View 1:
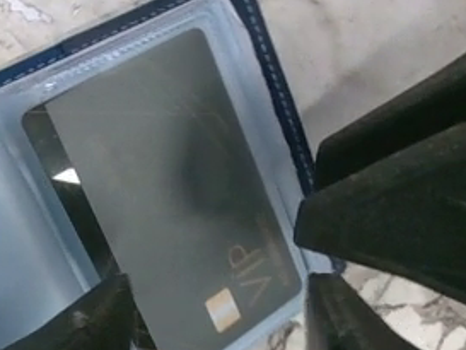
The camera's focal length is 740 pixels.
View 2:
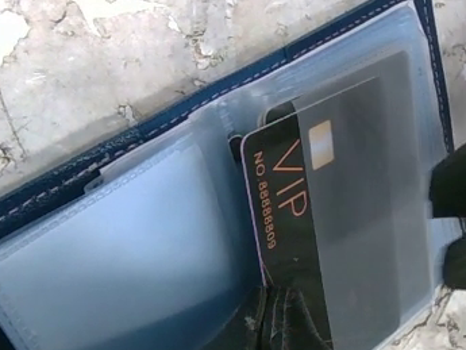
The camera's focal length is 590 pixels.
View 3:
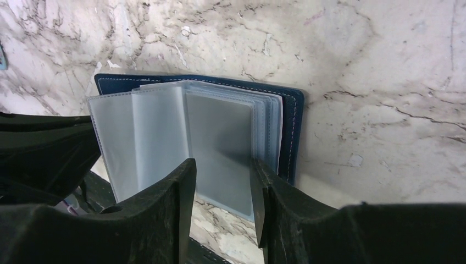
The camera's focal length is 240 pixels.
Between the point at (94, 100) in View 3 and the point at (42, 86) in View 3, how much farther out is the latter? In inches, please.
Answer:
7
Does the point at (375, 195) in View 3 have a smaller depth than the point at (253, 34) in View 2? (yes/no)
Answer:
Yes.
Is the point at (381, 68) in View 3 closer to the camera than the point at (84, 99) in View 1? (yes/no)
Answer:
Yes.
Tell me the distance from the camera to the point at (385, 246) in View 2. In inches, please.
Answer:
7
